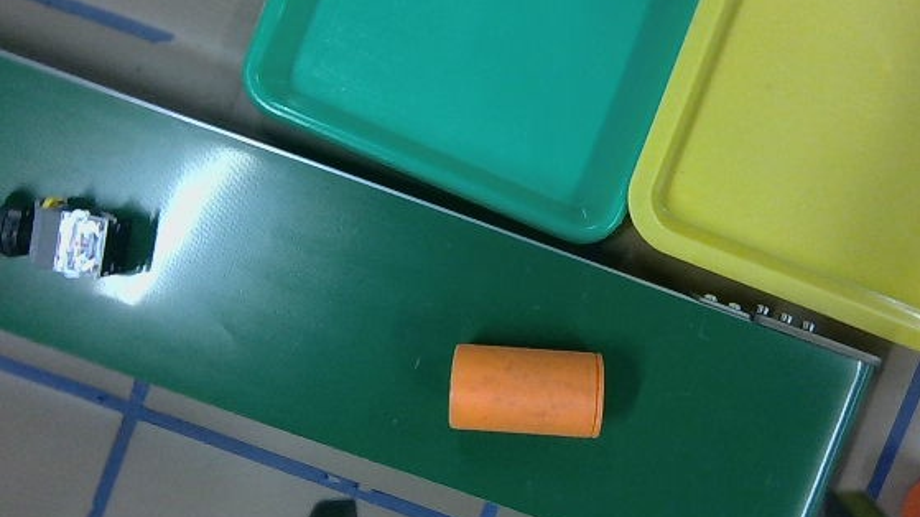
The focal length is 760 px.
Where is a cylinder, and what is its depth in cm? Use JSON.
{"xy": [506, 389], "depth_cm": 41.5}
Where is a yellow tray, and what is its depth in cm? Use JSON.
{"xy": [846, 158], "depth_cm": 50.4}
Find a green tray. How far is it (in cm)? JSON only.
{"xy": [478, 15], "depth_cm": 49.2}
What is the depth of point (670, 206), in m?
0.501
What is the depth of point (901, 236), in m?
0.508
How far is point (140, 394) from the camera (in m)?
0.505
